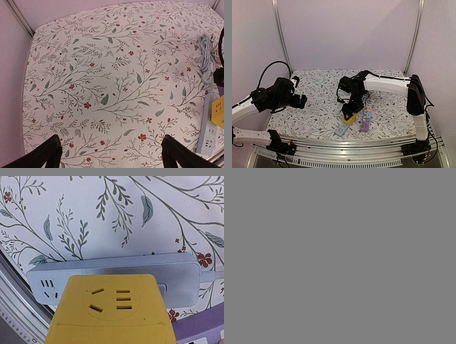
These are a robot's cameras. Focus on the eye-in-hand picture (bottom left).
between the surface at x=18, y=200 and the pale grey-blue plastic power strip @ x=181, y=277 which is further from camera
surface at x=18, y=200

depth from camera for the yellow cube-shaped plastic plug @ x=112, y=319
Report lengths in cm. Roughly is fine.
7

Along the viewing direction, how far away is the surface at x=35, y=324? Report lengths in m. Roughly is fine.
0.24

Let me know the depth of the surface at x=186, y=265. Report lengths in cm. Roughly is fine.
11

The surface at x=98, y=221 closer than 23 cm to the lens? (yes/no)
Yes

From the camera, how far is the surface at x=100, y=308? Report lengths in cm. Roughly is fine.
8

